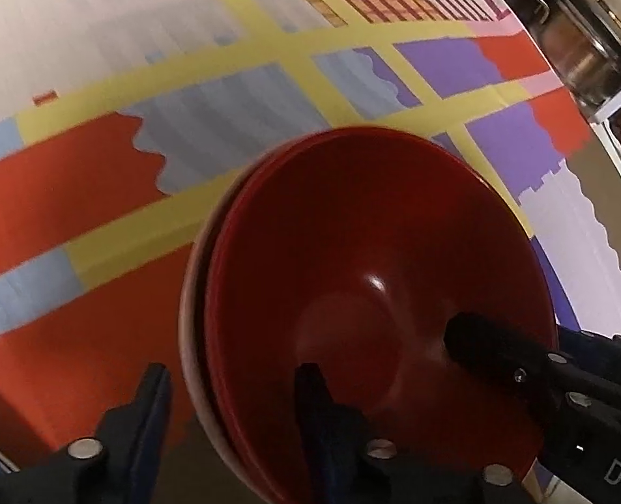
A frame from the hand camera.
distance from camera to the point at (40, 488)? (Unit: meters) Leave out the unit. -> 0.052
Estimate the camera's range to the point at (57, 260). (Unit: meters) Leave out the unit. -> 0.140
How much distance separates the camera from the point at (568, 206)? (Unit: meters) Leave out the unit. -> 0.288
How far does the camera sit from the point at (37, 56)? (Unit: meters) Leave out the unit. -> 0.170
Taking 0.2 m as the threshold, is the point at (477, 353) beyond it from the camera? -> no
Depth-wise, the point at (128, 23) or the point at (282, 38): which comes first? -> point at (128, 23)
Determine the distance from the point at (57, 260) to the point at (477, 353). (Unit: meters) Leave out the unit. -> 0.164
